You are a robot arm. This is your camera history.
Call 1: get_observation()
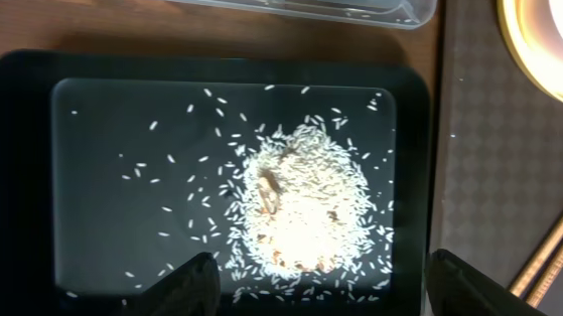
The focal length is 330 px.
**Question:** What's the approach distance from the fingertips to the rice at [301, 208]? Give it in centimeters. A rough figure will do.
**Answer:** 13 cm

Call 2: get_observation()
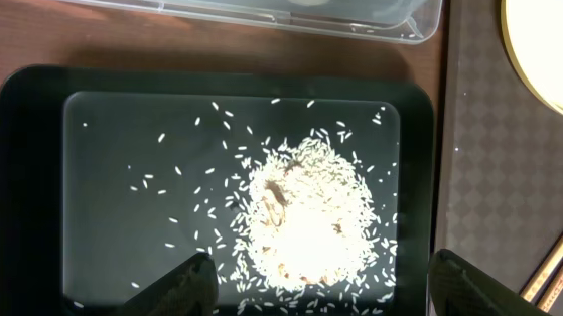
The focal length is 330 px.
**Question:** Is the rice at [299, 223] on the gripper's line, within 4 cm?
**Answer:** nope

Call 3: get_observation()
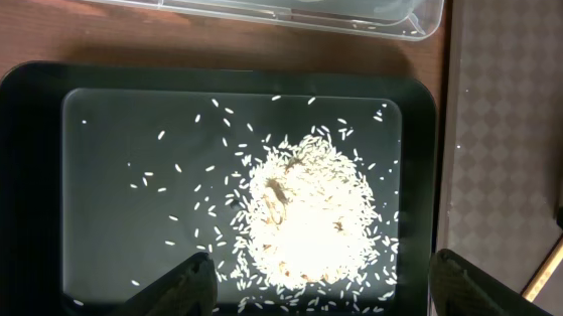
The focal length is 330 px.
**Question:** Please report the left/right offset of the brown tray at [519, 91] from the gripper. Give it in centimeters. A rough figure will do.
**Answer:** right by 16 cm

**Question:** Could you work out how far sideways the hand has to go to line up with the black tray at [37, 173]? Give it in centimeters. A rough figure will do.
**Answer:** left by 19 cm

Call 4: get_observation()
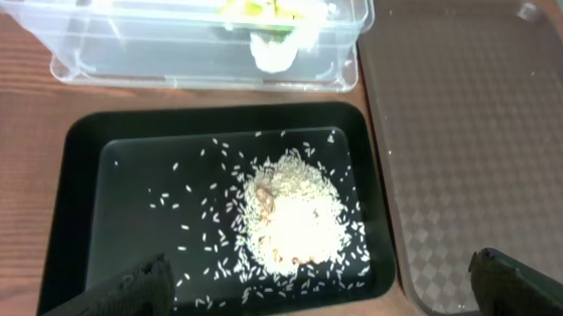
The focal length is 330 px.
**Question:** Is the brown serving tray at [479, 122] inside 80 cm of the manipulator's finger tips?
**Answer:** yep

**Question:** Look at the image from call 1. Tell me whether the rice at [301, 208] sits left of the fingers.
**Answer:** yep

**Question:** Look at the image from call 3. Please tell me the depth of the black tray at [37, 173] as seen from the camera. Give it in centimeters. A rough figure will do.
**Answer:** 21 cm

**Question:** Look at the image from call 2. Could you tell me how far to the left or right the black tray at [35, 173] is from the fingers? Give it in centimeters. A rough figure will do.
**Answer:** left by 19 cm

